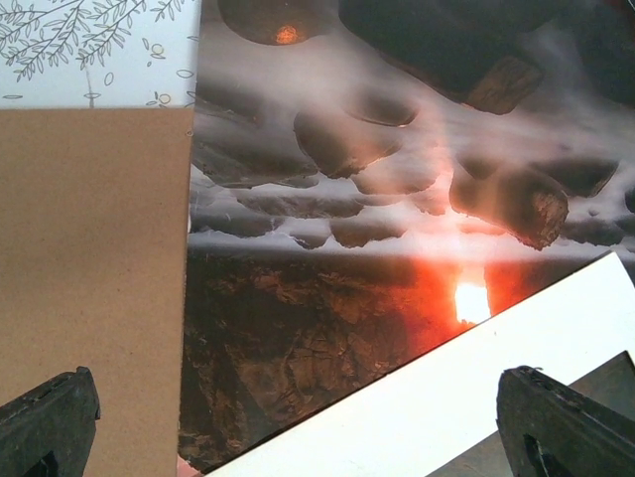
How close are the fingertips to the brown board located at (61,253), distance-wise? Give it in centimeters. -> 14.8 cm
